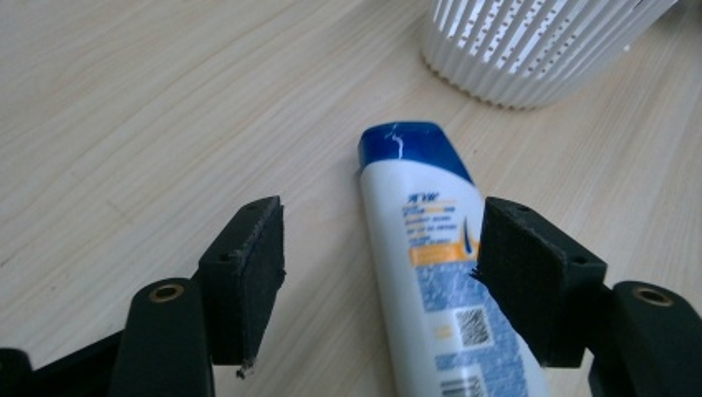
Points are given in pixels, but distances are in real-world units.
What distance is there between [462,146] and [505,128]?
0.110 feet

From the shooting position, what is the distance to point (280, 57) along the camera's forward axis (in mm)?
227

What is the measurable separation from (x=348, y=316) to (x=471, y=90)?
0.505ft

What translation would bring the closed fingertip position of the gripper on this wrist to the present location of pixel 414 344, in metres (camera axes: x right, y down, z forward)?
(0.014, 0.047, 0.020)

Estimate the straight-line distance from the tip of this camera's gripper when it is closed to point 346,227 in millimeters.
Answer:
74

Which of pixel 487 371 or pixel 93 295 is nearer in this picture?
pixel 487 371

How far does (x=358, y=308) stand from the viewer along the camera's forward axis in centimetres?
17.1

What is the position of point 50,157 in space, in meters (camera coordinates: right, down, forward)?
(-0.156, -0.021, 0.184)

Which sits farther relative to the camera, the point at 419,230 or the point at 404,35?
the point at 404,35

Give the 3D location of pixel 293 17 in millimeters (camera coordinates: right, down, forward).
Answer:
(-39, -123, 242)

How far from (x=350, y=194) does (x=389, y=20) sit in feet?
0.451

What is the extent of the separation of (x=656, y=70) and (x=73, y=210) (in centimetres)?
38.0

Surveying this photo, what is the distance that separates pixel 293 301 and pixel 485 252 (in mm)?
101

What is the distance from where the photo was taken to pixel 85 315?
157 millimetres

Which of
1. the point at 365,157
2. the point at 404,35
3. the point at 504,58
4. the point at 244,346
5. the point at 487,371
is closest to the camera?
the point at 244,346

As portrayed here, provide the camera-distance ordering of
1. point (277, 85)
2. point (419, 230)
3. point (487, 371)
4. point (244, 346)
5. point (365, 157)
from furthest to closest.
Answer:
point (277, 85) → point (365, 157) → point (419, 230) → point (487, 371) → point (244, 346)

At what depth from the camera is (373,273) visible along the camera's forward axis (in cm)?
17.8

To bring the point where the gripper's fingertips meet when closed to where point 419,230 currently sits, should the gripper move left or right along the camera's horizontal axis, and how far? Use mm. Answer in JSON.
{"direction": "right", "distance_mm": 19}

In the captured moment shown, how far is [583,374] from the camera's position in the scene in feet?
0.552

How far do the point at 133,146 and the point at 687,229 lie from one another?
316 mm

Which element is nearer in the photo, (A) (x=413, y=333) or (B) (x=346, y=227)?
(A) (x=413, y=333)

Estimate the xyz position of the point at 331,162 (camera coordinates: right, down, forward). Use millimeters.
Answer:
(-11, -20, 200)

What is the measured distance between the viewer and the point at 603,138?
0.748ft

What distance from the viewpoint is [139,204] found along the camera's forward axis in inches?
7.07

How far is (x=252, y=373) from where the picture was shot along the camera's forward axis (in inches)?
6.11

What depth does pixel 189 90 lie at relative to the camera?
0.210 m

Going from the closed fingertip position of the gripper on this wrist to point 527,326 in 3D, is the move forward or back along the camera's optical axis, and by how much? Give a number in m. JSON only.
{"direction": "back", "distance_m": 0.033}
